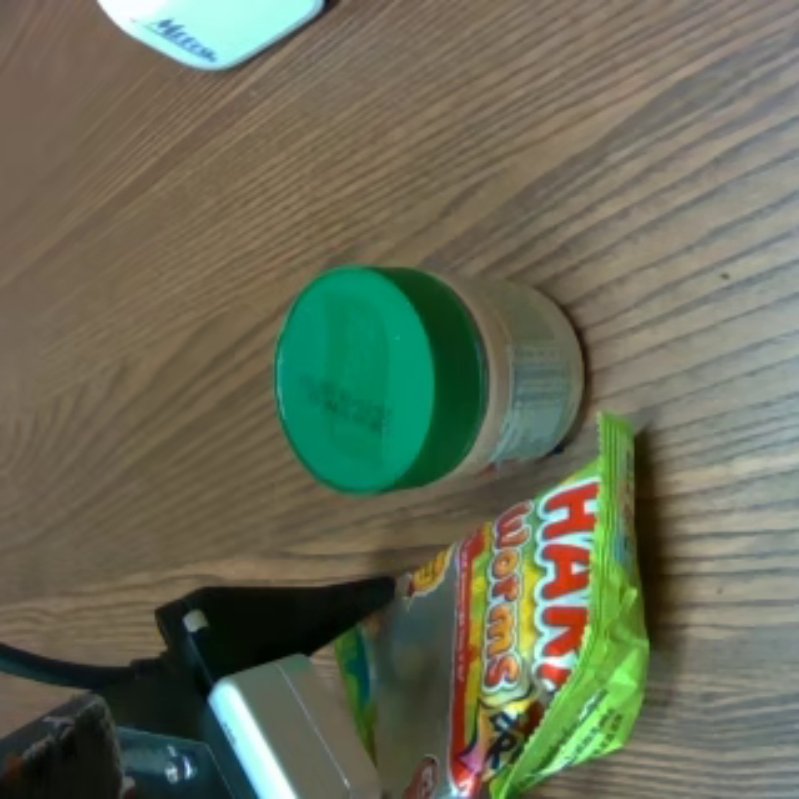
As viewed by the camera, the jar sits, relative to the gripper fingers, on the left.
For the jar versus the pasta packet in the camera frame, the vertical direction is up.
